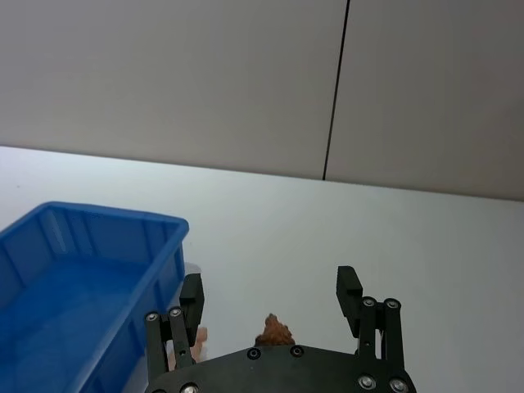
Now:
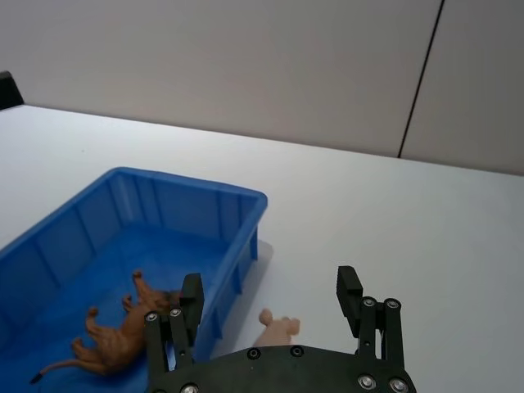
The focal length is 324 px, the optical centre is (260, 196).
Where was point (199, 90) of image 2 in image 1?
[136, 124]
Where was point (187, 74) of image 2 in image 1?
[123, 109]
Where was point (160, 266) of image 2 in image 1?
[90, 294]
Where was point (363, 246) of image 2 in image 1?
[283, 262]
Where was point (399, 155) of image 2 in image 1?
[323, 177]
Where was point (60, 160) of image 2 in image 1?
out of view
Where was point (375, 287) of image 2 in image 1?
[289, 297]
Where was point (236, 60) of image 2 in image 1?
[169, 96]
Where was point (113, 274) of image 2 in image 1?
[42, 305]
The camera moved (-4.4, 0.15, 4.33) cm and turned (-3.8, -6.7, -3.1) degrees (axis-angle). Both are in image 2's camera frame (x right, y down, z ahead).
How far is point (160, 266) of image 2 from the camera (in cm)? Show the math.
Same point in image 1: (90, 294)
Lens distortion: small
With the camera's turn undone = (90, 294) rotated by (3.8, 6.7, 3.1) degrees = (134, 259)
Parallax in x = 134 - 160 = -26 px
Pixels from centre = 134 - 260 = -126 px
Depth = (focal length × move right - pixels from centre × move ahead) / parallax = (324 × (-4.4) - (-126) × 4.33) / (-26) = (-1425.6 - (-545.58)) / (-26) = -880.02 / (-26) = 33.8 cm
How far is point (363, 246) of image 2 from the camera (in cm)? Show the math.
Same point in image 1: (283, 262)
Lens distortion: small
With the camera's turn undone = (283, 262) rotated by (3.8, 6.7, 3.1) degrees = (318, 243)
Parallax in x = 318 - 363 = -45 px
Pixels from centre = 318 - 260 = 58 px
Depth = (focal length × move right - pixels from centre × move ahead) / parallax = (324 × (-4.4) - 58 × 4.33) / (-45) = (-1425.6 - 251.14) / (-45) = -1676.74 / (-45) = 37.3 cm
